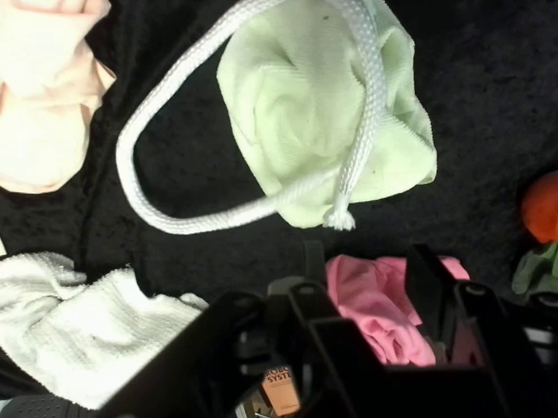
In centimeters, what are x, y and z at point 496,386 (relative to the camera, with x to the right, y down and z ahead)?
(4.2, 3.5, 8.2)

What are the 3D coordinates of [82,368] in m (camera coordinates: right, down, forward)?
(-0.194, 0.159, 0.427)

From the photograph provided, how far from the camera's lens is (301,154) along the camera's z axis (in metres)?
0.34

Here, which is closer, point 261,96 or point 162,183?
point 261,96

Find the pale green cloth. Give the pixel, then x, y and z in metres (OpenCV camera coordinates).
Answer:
[304, 116], at (0.019, -0.069, 0.316)

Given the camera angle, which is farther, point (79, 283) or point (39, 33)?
point (79, 283)

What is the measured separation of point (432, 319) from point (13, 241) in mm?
417

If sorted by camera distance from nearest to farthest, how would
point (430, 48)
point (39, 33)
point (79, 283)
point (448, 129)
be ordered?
point (39, 33) → point (430, 48) → point (448, 129) → point (79, 283)

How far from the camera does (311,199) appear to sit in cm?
36.9

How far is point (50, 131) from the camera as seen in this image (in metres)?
0.35

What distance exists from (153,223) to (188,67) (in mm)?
152

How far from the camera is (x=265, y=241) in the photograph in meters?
0.43

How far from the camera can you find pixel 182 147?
0.38 m

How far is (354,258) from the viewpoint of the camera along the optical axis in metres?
0.43

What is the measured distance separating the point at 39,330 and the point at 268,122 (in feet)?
1.02

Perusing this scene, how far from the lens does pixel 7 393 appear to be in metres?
0.53

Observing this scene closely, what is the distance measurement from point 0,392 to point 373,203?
0.50 m

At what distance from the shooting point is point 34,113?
33.8cm
